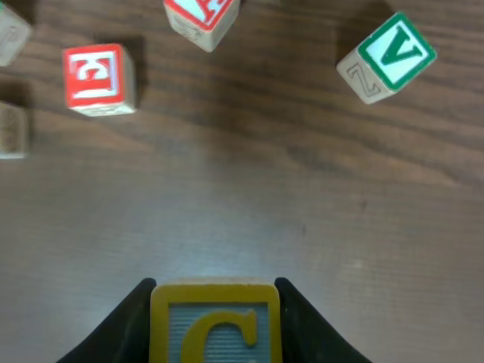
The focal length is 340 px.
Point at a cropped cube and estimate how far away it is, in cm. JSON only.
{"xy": [202, 13], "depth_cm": 16.6}
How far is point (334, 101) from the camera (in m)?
0.195
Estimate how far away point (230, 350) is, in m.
0.074
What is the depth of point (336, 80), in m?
0.195
